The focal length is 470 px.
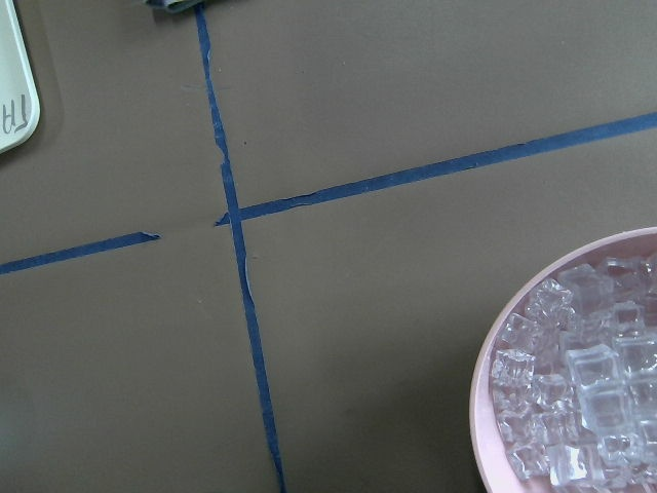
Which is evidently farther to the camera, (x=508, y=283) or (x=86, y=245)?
(x=86, y=245)

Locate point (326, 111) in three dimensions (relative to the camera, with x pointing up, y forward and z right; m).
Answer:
(0.107, 0.380, -0.002)

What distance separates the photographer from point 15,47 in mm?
456

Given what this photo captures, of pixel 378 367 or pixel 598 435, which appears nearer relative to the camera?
pixel 598 435

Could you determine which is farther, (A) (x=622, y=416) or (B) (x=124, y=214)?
(B) (x=124, y=214)

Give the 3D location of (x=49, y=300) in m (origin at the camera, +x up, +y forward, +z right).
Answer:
(-0.053, 0.451, -0.266)

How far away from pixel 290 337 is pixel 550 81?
0.902 ft

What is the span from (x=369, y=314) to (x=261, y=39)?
242 mm

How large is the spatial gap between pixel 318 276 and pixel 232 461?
176 millimetres

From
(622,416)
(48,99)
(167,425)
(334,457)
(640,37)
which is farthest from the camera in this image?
(48,99)

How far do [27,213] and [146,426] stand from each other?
234mm

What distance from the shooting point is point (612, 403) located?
0.915ft

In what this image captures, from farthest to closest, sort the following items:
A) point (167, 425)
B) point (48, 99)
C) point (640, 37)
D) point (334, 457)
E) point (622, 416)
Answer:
point (48, 99) > point (167, 425) > point (334, 457) > point (640, 37) > point (622, 416)

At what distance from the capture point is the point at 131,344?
1.405 ft

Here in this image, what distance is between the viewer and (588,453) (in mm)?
284

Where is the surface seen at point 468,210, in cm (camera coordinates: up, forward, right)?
(2.6, 35.2, 10.3)

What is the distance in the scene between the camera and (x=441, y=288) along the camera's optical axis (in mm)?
358

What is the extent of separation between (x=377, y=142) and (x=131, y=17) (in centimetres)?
25.4

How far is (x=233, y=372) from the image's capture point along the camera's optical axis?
40.3cm

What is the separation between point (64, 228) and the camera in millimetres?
446

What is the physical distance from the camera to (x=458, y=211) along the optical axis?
0.354 m

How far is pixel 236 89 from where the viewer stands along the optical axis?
399 mm

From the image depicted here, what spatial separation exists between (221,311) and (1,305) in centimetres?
23.9
